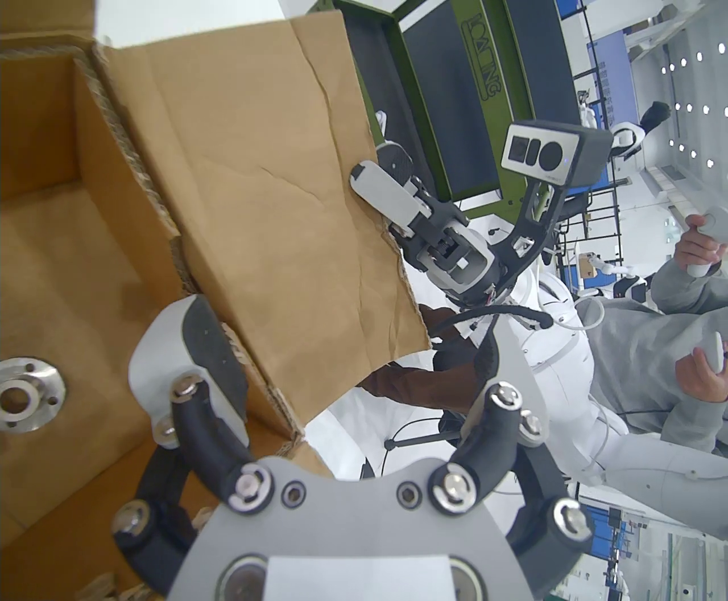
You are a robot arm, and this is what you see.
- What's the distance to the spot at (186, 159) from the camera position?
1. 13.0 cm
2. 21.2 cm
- 1
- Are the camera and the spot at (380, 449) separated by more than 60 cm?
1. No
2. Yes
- 2
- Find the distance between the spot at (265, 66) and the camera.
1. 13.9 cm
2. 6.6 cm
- 1
